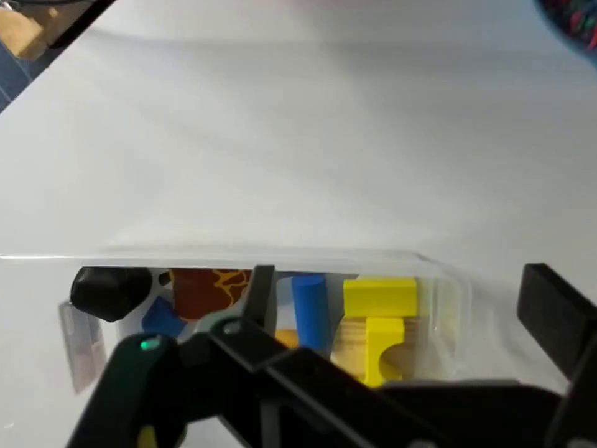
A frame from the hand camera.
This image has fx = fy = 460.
Can you tell how much farther the camera is from the darker blue block at column 162, row 317 than from point column 591, row 374, in millimeters?
approximately 332 mm
how far is it the darker blue block at column 162, row 317 to the blue cylinder block at column 311, row 310
(in millimeters)
approximately 140 mm
What is the depth value of the blue cylinder block at column 311, row 310, in millimeters?
approximately 381 mm
Point column 491, row 418 or point column 346, row 347: which one is farther away from the camera?
point column 346, row 347
Compared with point column 0, row 60, is point column 351, row 248 farther from the camera?
nope
Point column 133, row 121 is how far from the camera, in millimeters?
approximately 396 mm
